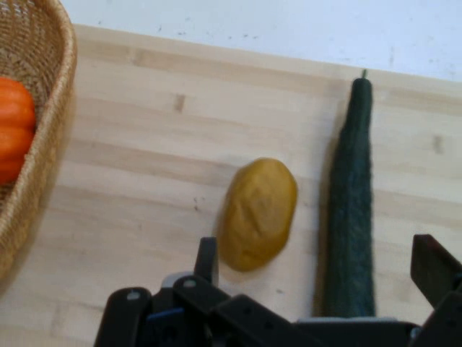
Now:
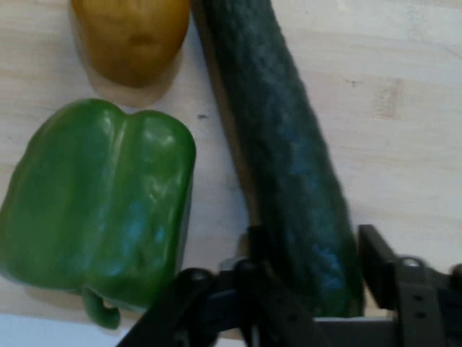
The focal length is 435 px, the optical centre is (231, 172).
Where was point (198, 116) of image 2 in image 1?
[276, 291]
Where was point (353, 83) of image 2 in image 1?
[383, 275]
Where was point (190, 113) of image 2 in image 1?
[271, 288]
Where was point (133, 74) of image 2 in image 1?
[245, 268]
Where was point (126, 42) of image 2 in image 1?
[247, 252]
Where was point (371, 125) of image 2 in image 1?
[396, 306]
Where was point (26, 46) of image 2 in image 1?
[164, 235]
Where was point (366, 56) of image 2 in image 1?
[391, 257]
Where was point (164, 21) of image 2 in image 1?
[272, 242]
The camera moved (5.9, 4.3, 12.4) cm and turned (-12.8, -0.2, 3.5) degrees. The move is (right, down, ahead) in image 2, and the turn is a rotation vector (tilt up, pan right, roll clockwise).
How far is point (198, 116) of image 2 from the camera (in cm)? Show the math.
Match in image 1: (276, 291)
Lens distortion: small
With the camera's turn undone = (276, 291) rotated by (12.8, 0.2, -3.5) degrees = (280, 188)
Disparity in x = 280 - 198 = 82 px
Pixels from centre = 280 - 231 = 49 px
Depth = (focal length * move right - pixels from centre * move ahead) / disparity = (435 * 5.9 - 49 * 12.4) / 82 = (2566.5 - 607.6) / 82 = 1958.9 / 82 = 23.9 cm
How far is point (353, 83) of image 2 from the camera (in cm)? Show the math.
Match in image 1: (383, 275)
Lens distortion: small
With the camera's turn undone = (383, 275) rotated by (12.8, 0.2, -3.5) degrees = (384, 167)
Disparity in y = 167 - 83 = 84 px
Pixels from centre = 167 - 172 = -5 px
Depth = (focal length * move down - pixels from centre * move ahead) / disparity = (435 * 4.3 - (-5) * 12.4) / 84 = (1870.5 - (-62)) / 84 = 1932.5 / 84 = 23.0 cm
